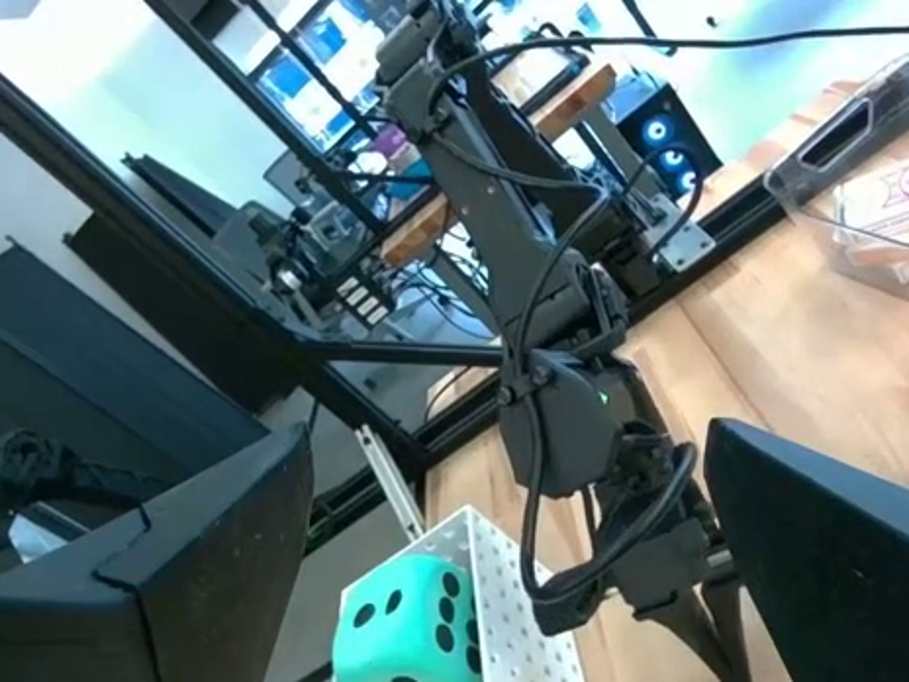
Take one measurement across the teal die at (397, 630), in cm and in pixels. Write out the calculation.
Real size ~ 9.0 cm
Edge pixels: (337, 630), (477, 630)
Apparent size = 477 - 337 = 140 px
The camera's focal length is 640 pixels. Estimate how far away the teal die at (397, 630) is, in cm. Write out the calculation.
Depth = focal length * real size / apparent size = 640 * 9.0 / 140 = 41.1 cm
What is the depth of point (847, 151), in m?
0.61
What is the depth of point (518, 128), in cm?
55.4
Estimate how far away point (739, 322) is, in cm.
61.2
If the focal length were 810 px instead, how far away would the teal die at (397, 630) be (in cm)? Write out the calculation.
Depth = focal length * real size / apparent size = 810 * 9.0 / 140 = 52.1 cm
